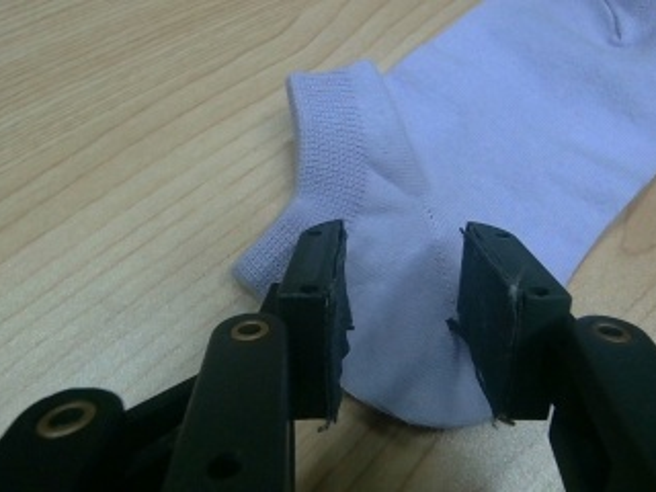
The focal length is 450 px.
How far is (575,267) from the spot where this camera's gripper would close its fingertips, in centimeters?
4.7

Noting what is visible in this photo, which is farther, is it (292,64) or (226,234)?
(292,64)

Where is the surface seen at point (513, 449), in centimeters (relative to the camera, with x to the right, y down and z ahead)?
(4.2, 4.6, 9.7)

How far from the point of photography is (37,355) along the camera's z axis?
0.346 ft

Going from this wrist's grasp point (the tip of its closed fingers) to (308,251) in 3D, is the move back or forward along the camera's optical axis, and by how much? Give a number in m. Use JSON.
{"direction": "back", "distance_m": 0.029}

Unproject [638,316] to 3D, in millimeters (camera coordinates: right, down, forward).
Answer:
(82, 19, 110)

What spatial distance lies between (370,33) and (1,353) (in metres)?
0.139

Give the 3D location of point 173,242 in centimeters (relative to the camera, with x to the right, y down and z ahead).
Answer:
(-3.9, -0.1, 11.8)

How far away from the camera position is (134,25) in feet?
0.496

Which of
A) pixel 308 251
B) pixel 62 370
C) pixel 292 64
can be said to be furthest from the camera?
pixel 292 64

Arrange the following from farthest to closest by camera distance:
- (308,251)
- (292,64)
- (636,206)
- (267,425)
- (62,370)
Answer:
1. (292,64)
2. (636,206)
3. (62,370)
4. (308,251)
5. (267,425)

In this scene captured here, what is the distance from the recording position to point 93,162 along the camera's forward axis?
0.419ft

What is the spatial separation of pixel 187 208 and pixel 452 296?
0.238 feet

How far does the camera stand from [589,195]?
0.406 ft

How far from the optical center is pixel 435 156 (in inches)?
4.66

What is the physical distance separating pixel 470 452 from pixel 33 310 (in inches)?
4.18

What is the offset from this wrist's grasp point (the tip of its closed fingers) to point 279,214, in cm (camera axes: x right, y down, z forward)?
(-3.1, -1.6, 0.2)

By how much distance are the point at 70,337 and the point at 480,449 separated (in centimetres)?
9.7

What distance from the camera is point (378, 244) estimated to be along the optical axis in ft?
0.343

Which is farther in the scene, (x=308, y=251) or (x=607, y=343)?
(x=308, y=251)

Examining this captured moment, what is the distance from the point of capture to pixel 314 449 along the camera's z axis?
9.7cm

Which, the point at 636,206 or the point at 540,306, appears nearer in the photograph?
the point at 540,306

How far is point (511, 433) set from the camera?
0.098m

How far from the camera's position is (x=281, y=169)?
128mm

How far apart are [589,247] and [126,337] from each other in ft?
0.399

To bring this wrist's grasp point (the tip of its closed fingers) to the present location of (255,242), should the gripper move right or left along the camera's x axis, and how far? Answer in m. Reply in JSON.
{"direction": "left", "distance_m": 0.037}

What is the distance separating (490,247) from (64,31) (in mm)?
150
